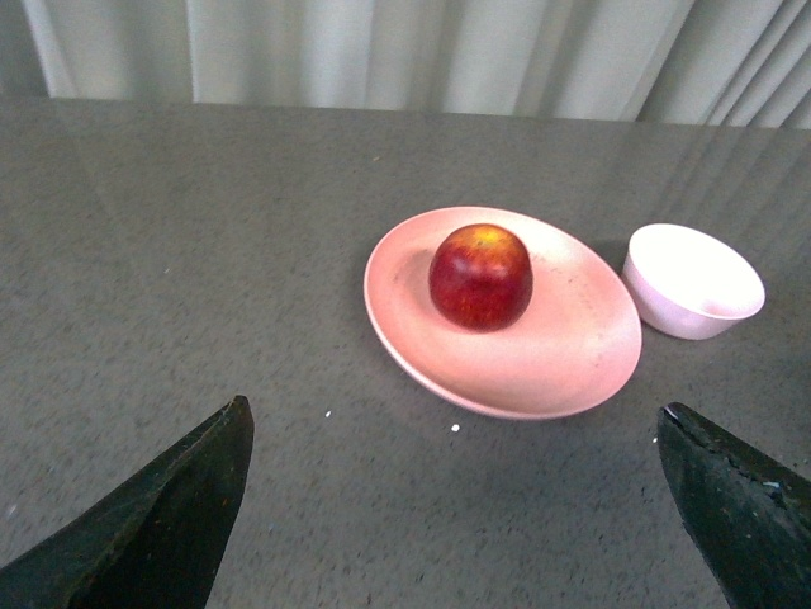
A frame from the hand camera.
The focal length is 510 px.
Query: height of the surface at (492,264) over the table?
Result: It's 6.7 cm up.
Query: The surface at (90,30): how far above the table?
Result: Its height is 7.0 cm.
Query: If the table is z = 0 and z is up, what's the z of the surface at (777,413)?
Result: It's 0.0 cm up.
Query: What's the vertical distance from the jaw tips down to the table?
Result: The drop is 20.4 cm.
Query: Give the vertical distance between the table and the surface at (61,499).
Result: Its height is 0.0 cm.
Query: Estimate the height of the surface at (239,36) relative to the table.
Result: Its height is 7.4 cm.
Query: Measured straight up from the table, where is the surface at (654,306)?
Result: Its height is 2.2 cm.
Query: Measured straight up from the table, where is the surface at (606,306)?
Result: Its height is 1.7 cm.
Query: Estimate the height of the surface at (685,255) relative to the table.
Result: Its height is 2.3 cm.
